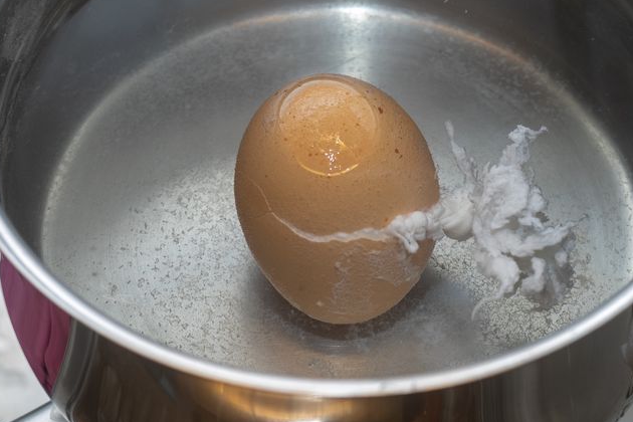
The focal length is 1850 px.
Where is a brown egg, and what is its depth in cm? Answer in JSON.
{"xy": [333, 192], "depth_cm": 39.3}
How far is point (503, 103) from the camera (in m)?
0.455
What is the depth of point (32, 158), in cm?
42.5
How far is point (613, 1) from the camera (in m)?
0.427
